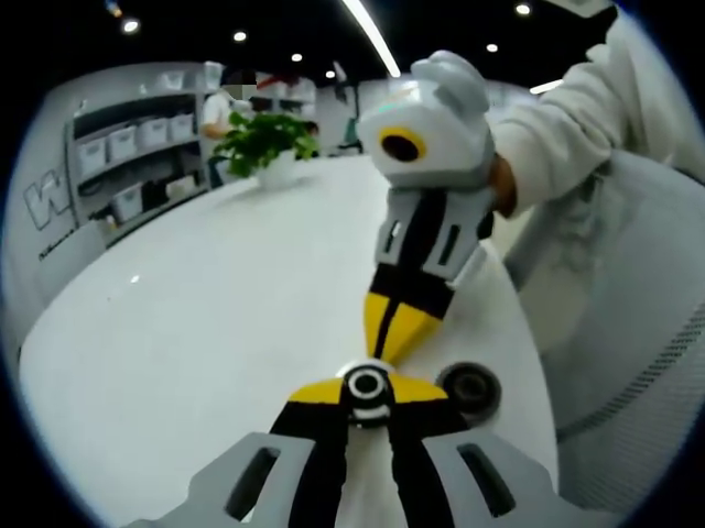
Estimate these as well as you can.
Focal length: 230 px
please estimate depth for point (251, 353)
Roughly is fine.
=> Around 0.16 metres.
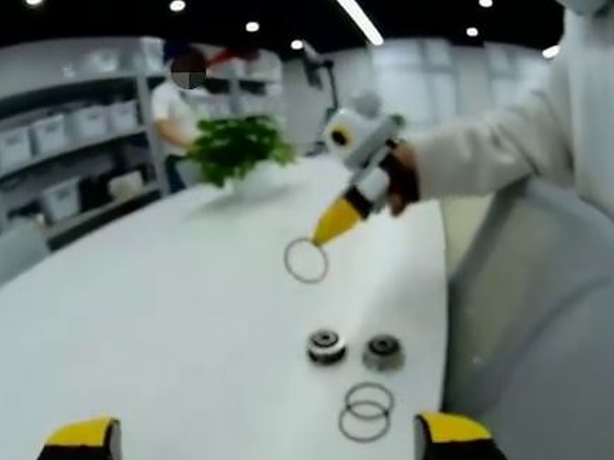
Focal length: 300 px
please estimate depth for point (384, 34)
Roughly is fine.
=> Around 4.39 metres.
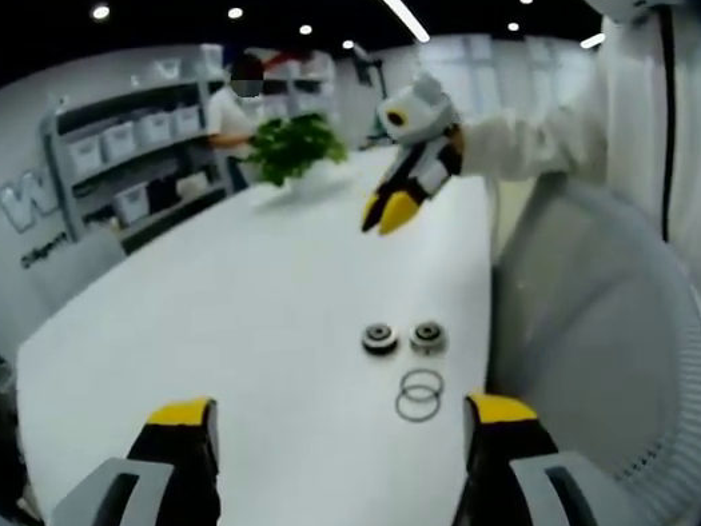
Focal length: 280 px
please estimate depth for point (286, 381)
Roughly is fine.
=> Around 0.30 metres.
